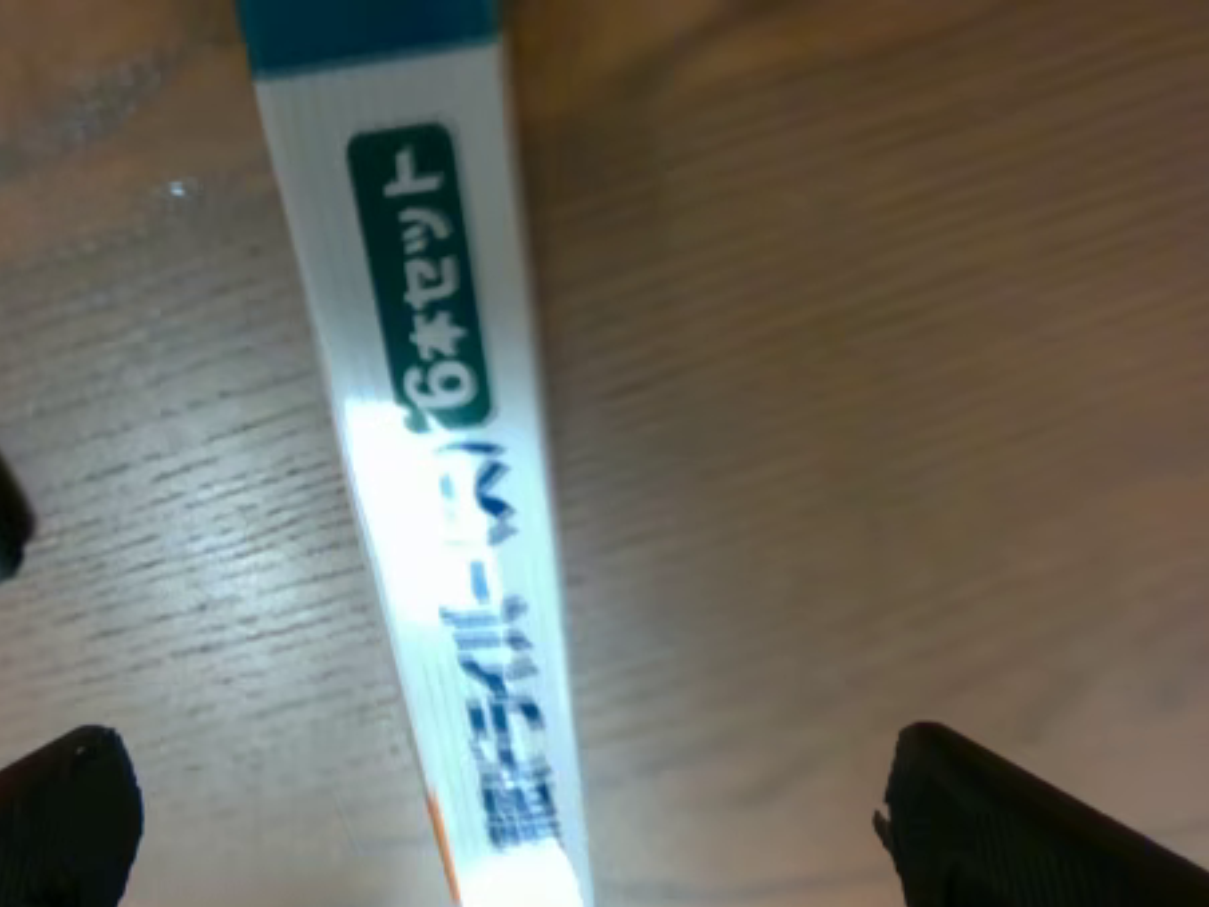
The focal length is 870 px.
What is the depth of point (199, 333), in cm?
15.5
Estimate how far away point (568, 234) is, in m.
0.152
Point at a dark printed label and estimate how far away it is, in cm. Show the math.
Position in the image: (399, 159)
Endpoints: (397, 131), (442, 427)
Size in the image = sqrt((442 - 397)**2 + (427 - 131)**2) = 299 px
Real size ~ 2.7 cm
Depth = focal length * real size / size in the image = 870 * 2.7 / 299 = 7.9 cm
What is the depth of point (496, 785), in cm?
10.9
